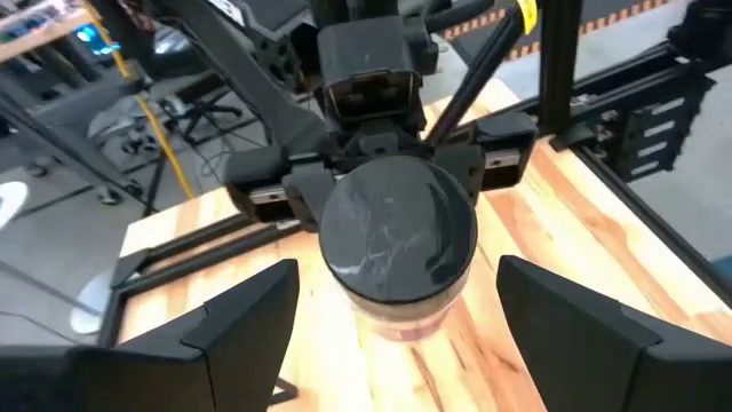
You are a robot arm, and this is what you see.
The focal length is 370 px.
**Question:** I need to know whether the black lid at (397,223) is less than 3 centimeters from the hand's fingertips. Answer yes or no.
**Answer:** Yes.

